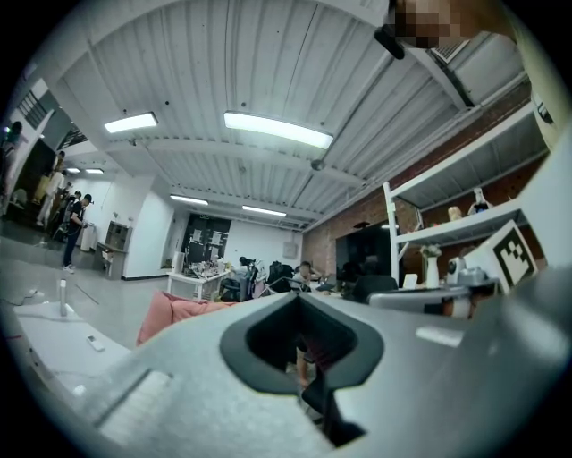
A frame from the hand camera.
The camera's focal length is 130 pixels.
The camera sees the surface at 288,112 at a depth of 136.3 centimeters.
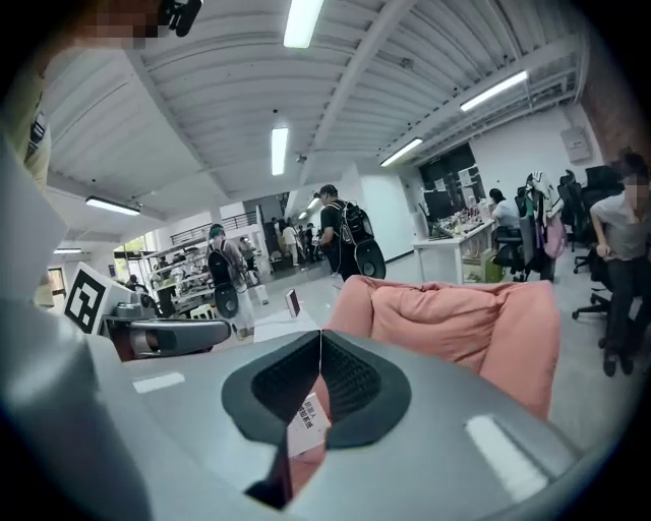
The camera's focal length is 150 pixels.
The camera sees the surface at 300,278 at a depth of 413.2 centimeters.
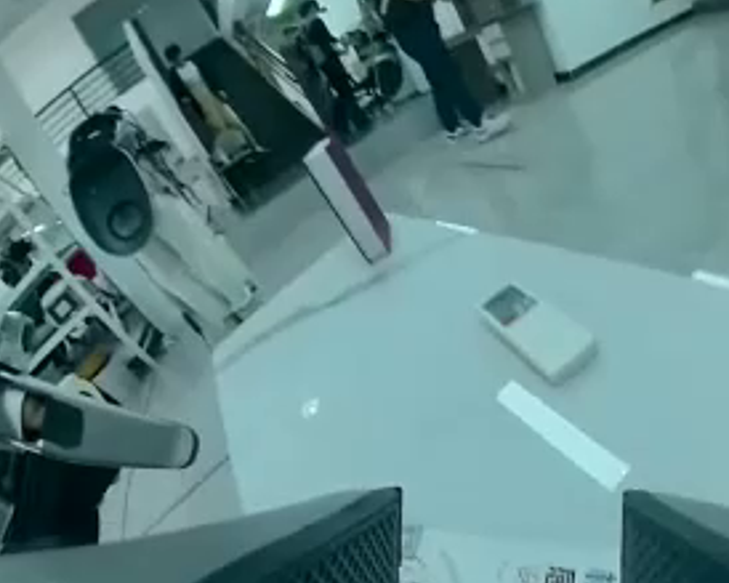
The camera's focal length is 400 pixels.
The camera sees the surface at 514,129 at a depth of 241.0 centimeters.
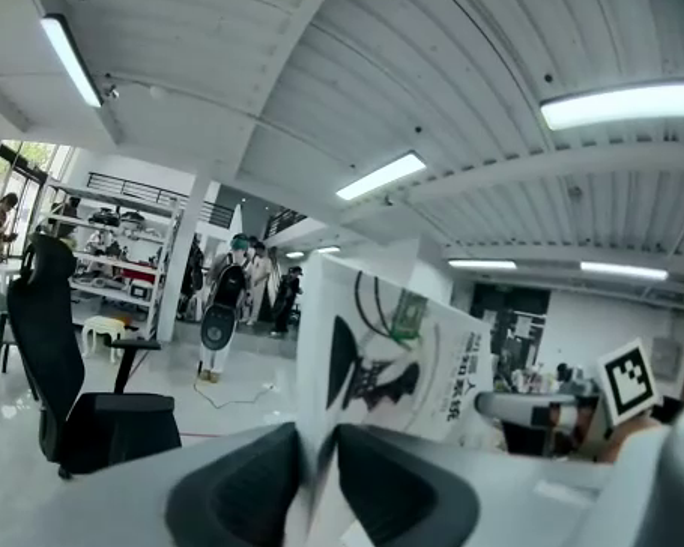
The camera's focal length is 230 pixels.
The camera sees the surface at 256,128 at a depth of 229.0 centimeters.
